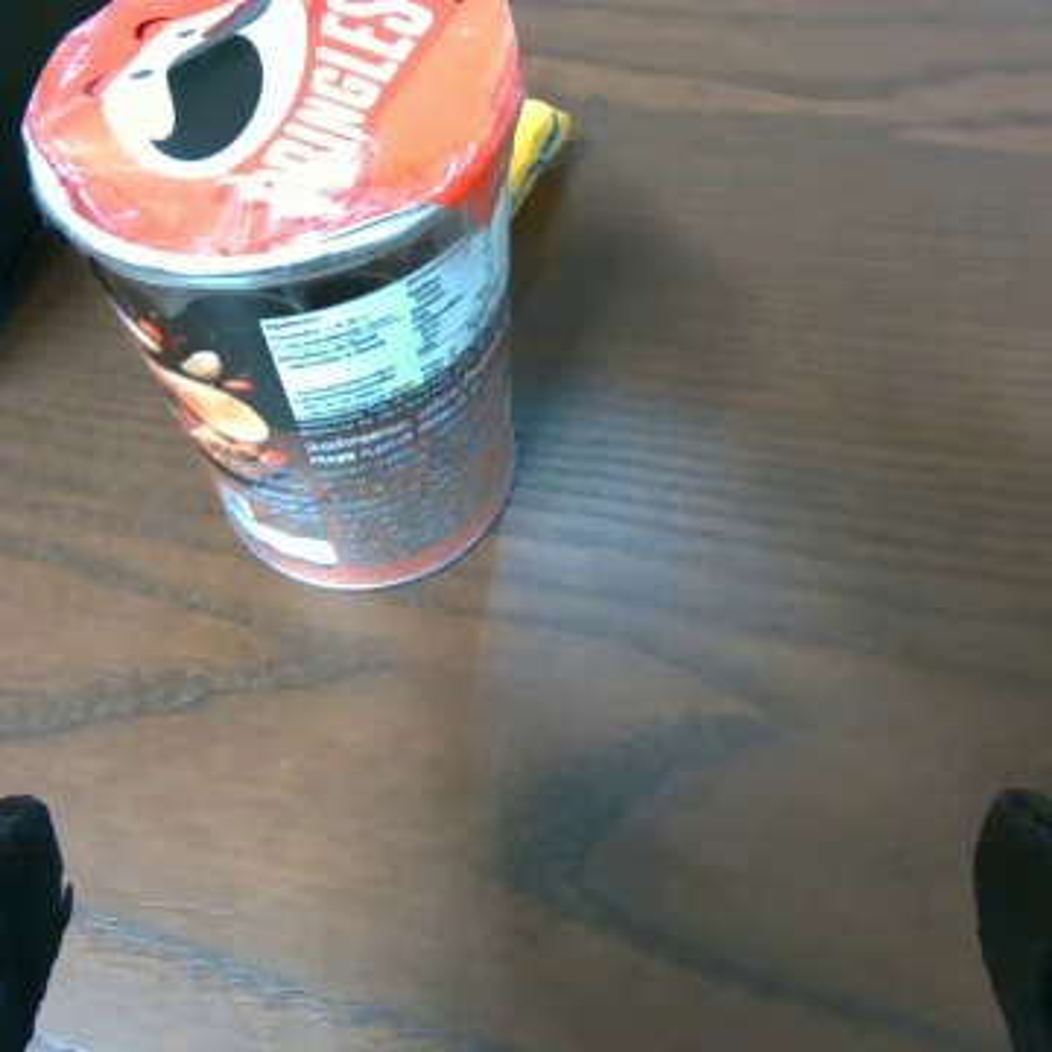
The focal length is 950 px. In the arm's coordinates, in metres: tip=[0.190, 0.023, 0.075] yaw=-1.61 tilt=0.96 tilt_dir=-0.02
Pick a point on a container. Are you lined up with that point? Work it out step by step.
Container: pixel (270, 135)
Spot straight below the gripper: (517, 959)
Error right in the picture ≈ -0.031 m
Error up in the picture ≈ 0.087 m
Picture right, in the arm's axes = (cos(yaw), sin(yaw)) = (cos(-1.61), sin(-1.61)) = (-0.039, -0.999)
Picture up, in the arm's axes = (-sin(yaw), cos(yaw)) = (0.999, -0.039)
Move = error right × picture right + error up × picture up = -0.031 × (-0.039, -0.999) + 0.087 × (0.999, -0.039) = (0.088, 0.028) m
Target = tip + move = (0.190, 0.023) + (0.088, 0.028) = (0.278, 0.051) m
Distance to move = √(0.088² + 0.028²) = 0.092 m
Lined up (within 0.02 m)? 0.092 ≥ 0.02, so no
